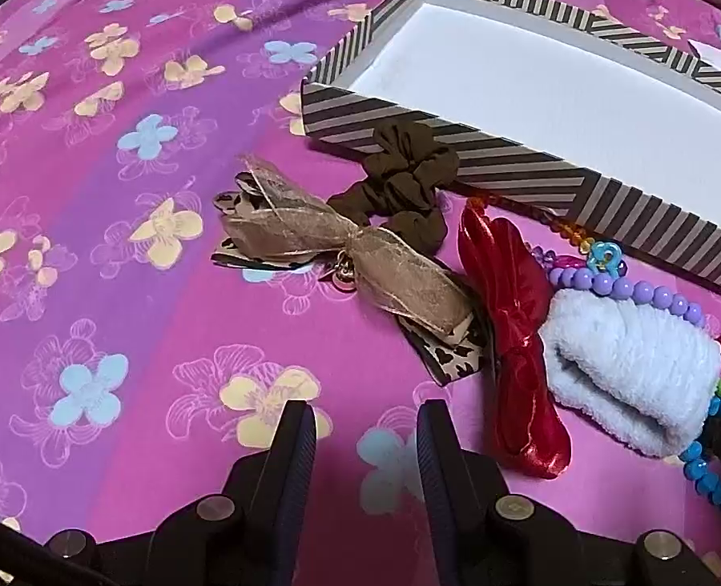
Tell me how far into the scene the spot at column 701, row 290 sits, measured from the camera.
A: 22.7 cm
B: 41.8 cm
A
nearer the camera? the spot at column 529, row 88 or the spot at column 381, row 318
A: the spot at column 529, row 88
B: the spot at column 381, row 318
B
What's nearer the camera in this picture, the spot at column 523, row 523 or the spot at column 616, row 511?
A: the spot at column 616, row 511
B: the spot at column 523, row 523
B
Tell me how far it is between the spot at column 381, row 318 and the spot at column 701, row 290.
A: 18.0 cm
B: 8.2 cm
A
